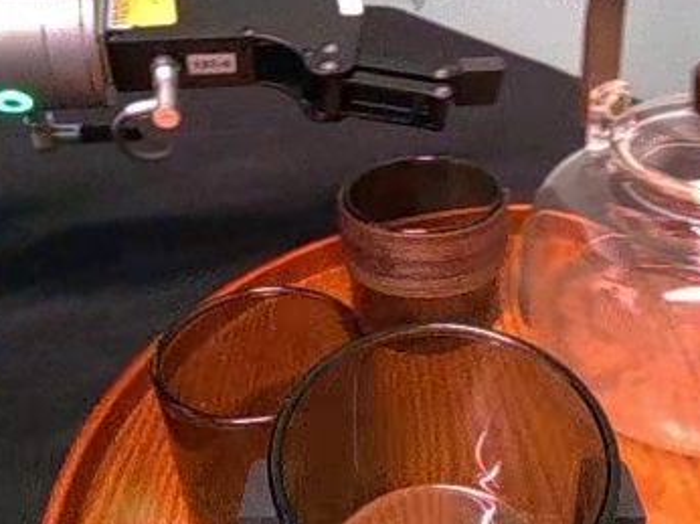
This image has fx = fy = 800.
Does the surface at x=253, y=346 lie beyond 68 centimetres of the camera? No.
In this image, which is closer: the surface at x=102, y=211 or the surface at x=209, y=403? surface at x=209, y=403
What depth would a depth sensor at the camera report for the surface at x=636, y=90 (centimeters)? 56.0
